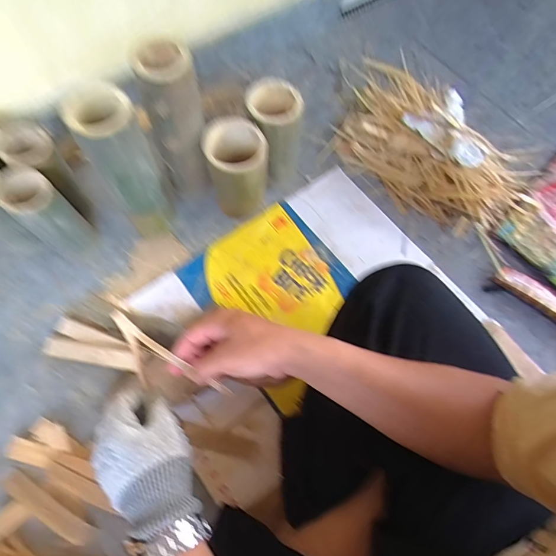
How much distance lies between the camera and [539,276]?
27.05 inches

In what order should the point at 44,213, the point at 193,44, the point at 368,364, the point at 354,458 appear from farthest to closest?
the point at 193,44 > the point at 44,213 > the point at 354,458 > the point at 368,364

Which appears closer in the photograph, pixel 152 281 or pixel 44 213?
pixel 44 213

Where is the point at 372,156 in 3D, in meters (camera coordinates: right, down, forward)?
(0.195, -0.249, 0.757)

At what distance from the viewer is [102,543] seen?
512 mm

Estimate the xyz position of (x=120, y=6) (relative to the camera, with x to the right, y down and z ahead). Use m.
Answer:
(-0.270, -0.465, 0.634)

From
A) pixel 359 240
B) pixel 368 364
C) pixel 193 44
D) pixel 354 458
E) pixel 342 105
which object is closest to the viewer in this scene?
pixel 368 364

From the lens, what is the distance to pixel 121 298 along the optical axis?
0.64 meters

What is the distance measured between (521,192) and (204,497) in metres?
0.79

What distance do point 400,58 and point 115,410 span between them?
904 mm

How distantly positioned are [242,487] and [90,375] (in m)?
0.30

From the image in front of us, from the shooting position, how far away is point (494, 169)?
0.74 meters

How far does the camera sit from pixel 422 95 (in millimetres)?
789

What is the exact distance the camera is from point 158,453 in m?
0.35

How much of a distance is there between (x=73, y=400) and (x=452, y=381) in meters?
0.55

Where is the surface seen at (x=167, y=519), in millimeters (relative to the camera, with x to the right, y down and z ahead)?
(-97, 212, 323)

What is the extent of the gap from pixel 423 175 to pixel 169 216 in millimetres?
501

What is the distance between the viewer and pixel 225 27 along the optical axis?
0.80 metres

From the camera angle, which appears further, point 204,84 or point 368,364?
point 204,84

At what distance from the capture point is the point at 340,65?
0.90 meters

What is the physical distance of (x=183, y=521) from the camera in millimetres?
330

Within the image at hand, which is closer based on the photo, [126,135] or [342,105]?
[126,135]

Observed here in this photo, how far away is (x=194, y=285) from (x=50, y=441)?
12.54 inches
